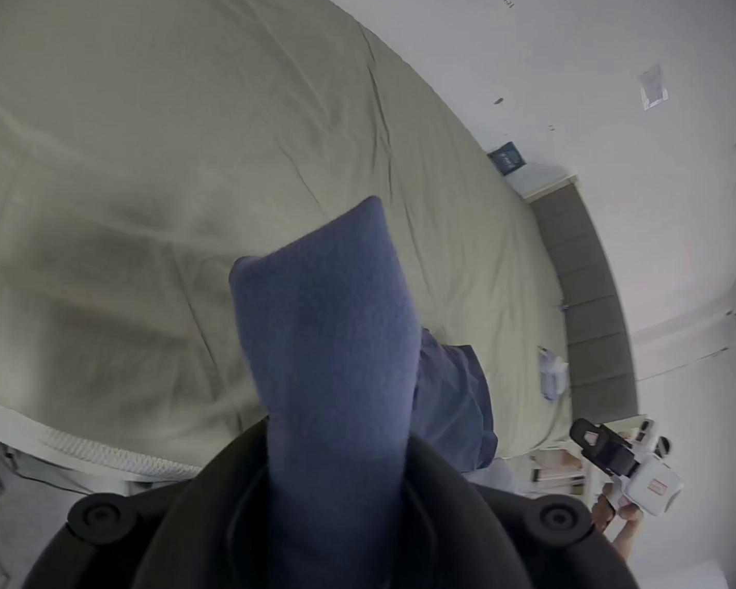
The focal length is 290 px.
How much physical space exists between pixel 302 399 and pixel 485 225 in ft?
2.38

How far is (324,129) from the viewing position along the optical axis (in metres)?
0.36

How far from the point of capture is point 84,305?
138mm

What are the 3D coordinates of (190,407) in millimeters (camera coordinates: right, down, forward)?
(-127, 86, 179)

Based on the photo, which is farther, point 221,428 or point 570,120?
point 570,120

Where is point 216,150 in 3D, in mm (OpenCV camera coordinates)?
(-147, -142, 239)

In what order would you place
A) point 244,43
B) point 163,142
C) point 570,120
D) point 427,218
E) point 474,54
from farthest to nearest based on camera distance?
1. point 570,120
2. point 474,54
3. point 427,218
4. point 244,43
5. point 163,142

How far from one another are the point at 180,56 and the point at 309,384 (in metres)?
0.40

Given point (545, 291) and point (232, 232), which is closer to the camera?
point (232, 232)

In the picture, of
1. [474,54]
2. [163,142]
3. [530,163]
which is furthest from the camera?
[530,163]

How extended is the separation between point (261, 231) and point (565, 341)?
1.20 meters

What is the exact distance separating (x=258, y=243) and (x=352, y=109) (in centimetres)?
32.6

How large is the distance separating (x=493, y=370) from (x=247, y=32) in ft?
2.36

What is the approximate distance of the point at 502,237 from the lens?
762 millimetres

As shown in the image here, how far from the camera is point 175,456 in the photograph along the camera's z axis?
163mm

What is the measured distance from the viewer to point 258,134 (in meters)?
0.28

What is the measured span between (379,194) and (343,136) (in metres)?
0.10

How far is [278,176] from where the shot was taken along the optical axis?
0.29m

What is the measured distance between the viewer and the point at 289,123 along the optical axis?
0.32 meters

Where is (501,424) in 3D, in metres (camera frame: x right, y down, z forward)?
(0.257, 0.249, 0.496)

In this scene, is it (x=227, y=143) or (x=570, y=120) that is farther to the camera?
(x=570, y=120)

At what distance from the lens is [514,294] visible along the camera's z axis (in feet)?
2.29

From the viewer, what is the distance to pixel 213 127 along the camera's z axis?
241 millimetres
